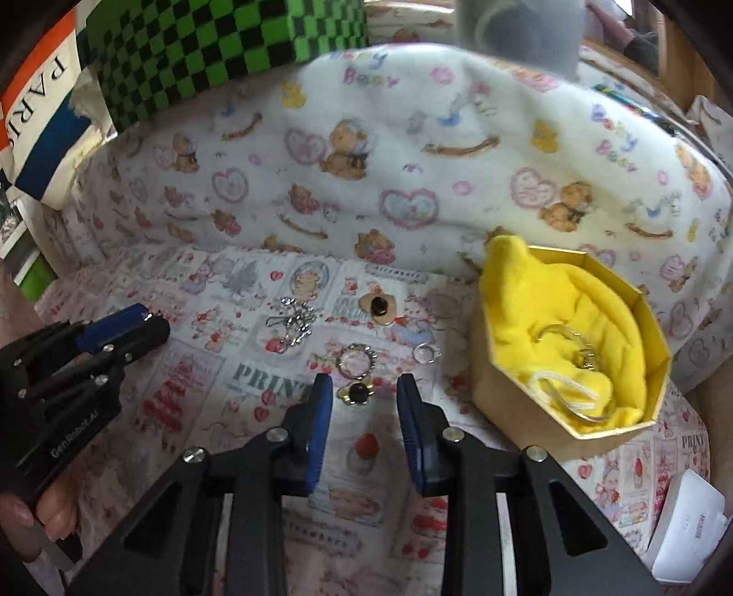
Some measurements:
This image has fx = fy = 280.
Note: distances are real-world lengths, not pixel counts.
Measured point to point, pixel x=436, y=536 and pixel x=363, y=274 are six inches apart.
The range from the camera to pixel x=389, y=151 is five inches.
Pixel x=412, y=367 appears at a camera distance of six inches.
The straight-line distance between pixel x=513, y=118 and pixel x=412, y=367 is six inches.
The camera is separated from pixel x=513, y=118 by four inches.
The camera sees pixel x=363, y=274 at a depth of eight inches.
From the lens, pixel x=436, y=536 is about four inches away.
